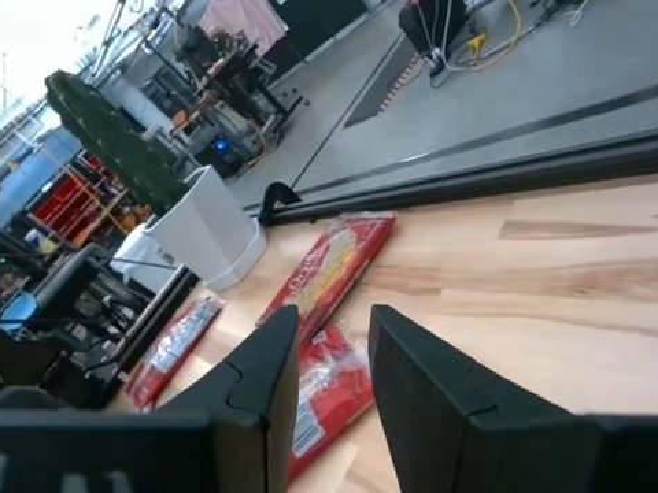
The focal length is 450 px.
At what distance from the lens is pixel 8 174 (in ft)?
13.753

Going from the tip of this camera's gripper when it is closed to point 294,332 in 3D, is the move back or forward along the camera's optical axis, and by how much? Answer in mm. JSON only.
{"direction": "back", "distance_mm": 19}

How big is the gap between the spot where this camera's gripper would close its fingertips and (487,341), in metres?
0.208

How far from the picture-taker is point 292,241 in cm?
61.0

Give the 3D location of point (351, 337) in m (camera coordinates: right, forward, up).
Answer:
(0.018, 0.380, -0.077)

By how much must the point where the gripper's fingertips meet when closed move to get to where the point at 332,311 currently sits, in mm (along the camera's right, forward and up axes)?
(1, 313, -42)

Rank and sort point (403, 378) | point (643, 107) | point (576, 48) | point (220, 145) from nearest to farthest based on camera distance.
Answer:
point (403, 378)
point (643, 107)
point (576, 48)
point (220, 145)

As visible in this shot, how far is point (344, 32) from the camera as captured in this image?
513.6 centimetres

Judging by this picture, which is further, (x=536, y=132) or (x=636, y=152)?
(x=536, y=132)

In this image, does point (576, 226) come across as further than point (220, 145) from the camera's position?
No

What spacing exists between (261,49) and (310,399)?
4671mm

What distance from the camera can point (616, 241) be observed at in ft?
0.911

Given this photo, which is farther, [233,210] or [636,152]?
[233,210]

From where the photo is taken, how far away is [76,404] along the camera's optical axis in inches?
25.61

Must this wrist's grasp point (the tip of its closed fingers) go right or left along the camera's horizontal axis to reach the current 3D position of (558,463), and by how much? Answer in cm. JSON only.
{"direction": "right", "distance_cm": 1.9}

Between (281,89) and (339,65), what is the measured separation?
30.73 inches

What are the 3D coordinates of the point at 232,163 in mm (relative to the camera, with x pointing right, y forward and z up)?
(-1136, 5118, 967)

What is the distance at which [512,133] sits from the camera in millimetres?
2225

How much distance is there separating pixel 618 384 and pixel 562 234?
0.373ft

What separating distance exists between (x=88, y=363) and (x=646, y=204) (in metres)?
0.790

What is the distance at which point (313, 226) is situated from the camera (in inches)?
23.64

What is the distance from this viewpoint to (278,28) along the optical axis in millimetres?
4417

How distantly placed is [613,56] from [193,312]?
2.297 metres

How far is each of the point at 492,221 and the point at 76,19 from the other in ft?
16.423

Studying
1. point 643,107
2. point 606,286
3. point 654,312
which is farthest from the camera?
point 643,107

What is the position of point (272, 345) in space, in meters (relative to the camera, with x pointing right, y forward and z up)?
(-0.011, 0.081, -0.018)

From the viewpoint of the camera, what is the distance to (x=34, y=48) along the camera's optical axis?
156.85 inches
